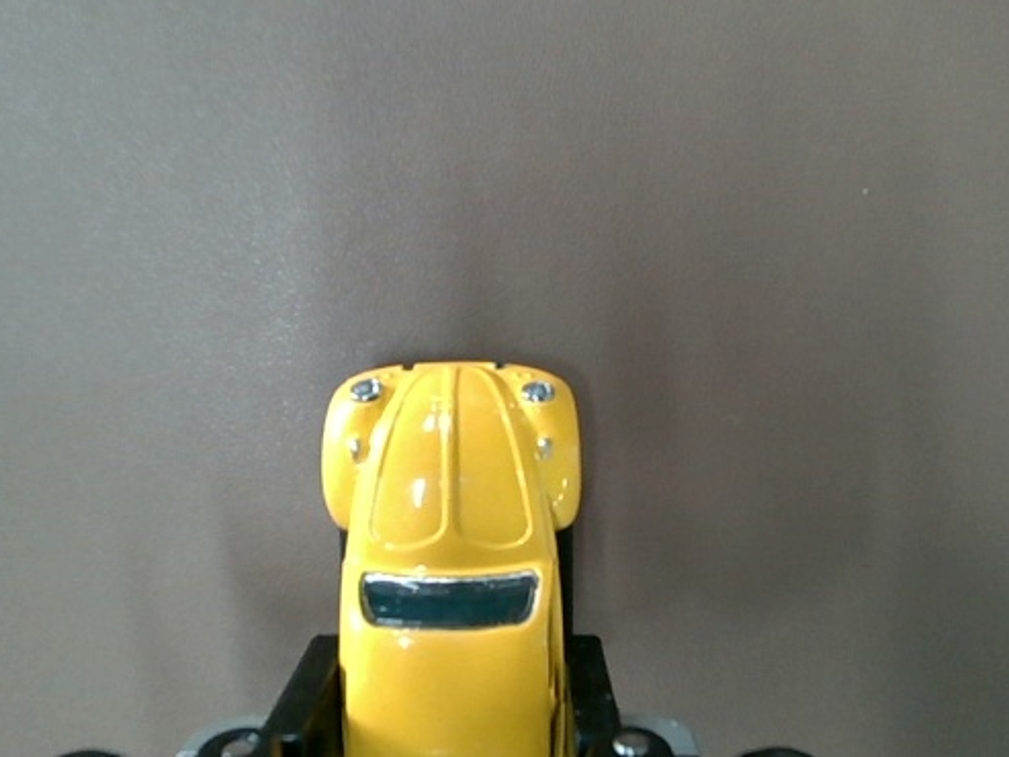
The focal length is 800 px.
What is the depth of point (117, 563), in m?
0.17
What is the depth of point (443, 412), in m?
0.13
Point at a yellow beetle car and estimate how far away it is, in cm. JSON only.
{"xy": [449, 459], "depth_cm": 13.2}
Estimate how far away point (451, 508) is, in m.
0.13
